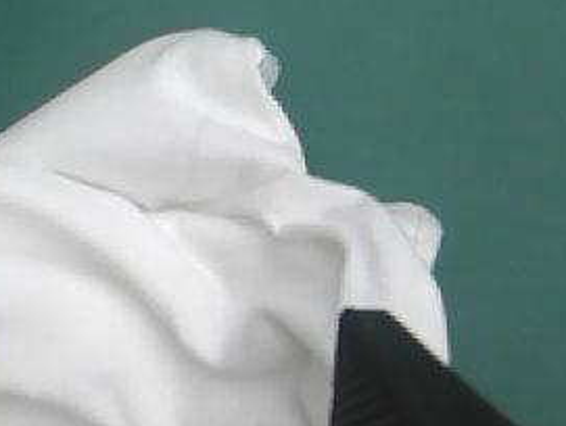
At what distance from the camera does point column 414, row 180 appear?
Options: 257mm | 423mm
257mm
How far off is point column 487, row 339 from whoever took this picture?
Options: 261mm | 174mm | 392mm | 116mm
261mm
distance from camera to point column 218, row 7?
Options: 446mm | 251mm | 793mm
251mm
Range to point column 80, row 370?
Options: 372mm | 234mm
234mm
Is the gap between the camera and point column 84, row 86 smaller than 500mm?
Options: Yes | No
Yes
